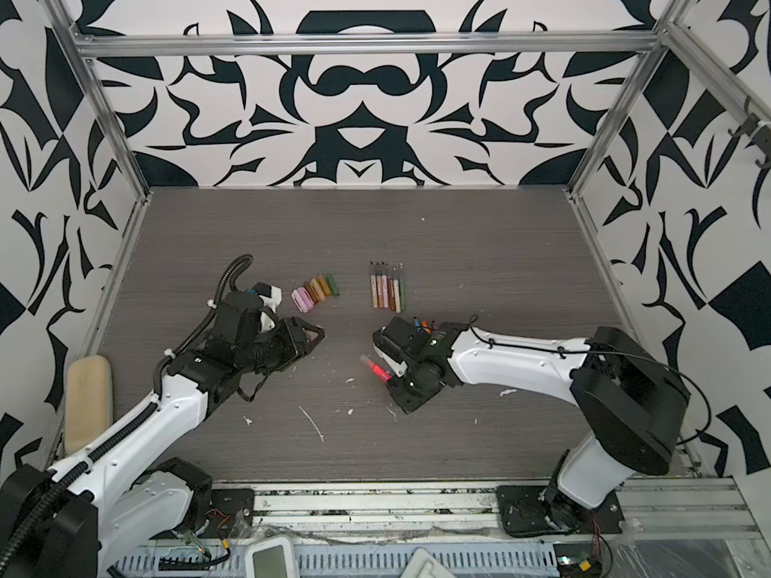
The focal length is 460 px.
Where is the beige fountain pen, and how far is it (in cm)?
(373, 283), 103.6 cm
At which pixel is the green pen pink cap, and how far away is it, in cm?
(403, 289), 102.5 cm
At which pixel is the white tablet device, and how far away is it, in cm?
(270, 572), 66.7 cm
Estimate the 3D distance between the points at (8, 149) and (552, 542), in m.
1.110
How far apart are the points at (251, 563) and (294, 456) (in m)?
0.174
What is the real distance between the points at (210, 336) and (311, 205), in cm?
64.8
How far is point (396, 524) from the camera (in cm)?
74.3
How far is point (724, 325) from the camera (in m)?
0.787
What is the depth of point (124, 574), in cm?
70.2
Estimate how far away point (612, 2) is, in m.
0.904
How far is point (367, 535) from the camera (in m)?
0.736
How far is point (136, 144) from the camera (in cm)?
116.1
